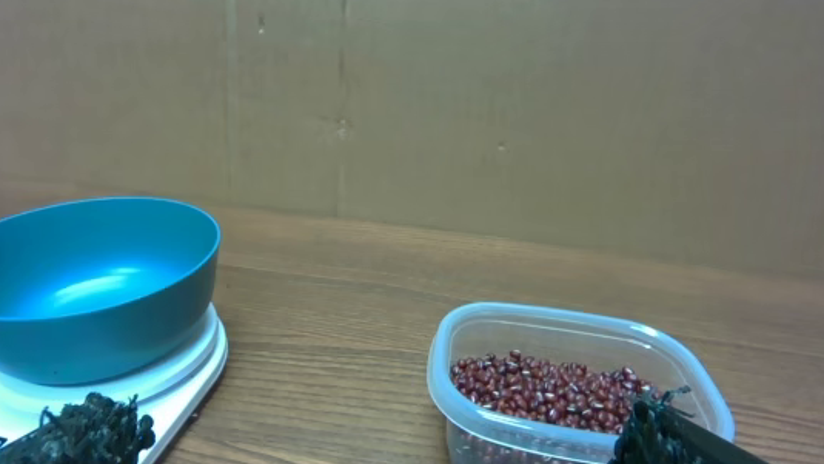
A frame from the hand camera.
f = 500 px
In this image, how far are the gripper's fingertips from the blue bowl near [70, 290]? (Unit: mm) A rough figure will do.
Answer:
366 millimetres
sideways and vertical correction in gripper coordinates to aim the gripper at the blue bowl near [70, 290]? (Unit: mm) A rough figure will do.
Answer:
238 millimetres left, 118 millimetres down
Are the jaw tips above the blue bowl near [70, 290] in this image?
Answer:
no
